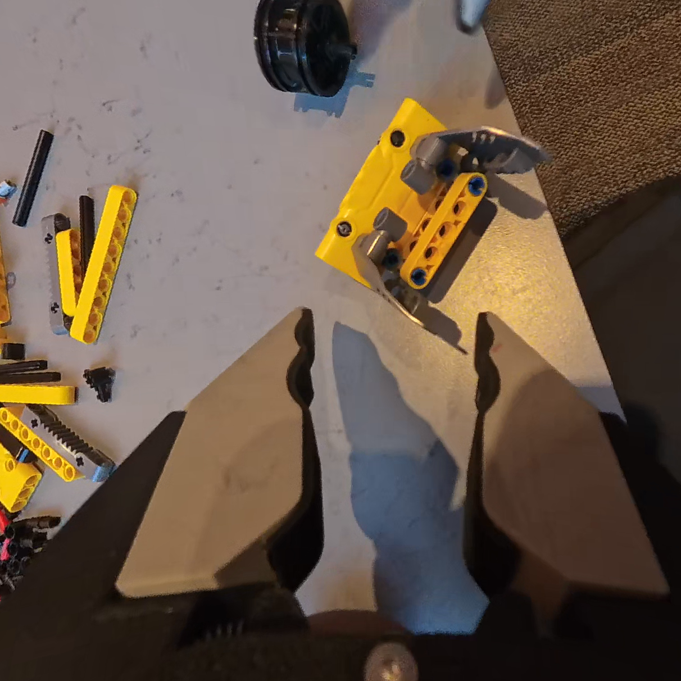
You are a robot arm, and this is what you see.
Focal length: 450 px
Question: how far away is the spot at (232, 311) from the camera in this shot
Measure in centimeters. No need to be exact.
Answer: Approximately 19 centimeters.

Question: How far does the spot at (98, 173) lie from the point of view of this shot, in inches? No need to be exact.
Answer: Approximately 9 inches.

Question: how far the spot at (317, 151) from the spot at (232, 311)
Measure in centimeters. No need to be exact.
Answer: Approximately 7 centimeters.

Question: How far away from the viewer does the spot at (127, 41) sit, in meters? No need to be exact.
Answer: Approximately 0.22 meters.

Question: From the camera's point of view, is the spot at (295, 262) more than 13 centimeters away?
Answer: Yes.

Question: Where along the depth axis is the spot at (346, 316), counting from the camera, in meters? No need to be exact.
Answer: Approximately 0.17 meters.

